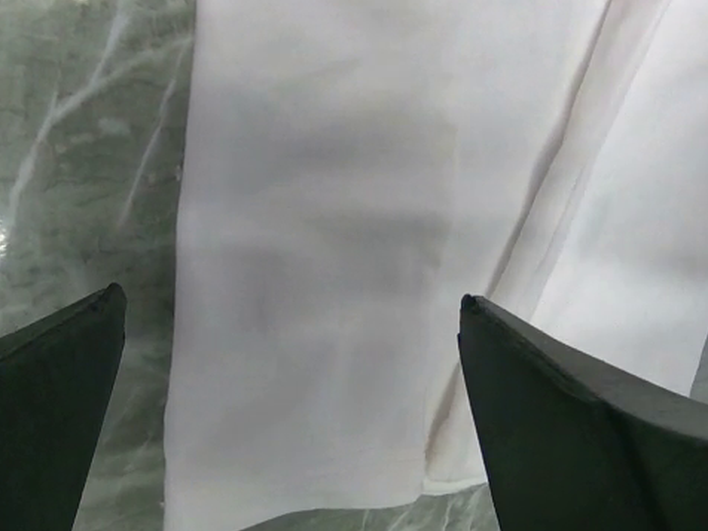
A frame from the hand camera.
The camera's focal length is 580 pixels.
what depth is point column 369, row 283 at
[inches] Maybe 8.5 inches.
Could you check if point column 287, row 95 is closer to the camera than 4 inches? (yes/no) no
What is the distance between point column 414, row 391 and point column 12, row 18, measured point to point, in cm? Somewhere around 18.8 centimeters.
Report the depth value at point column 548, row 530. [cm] 9.8 centimeters from the camera.
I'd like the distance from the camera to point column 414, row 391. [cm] Maybe 23.7 centimeters.
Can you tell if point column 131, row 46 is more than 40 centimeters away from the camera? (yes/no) no
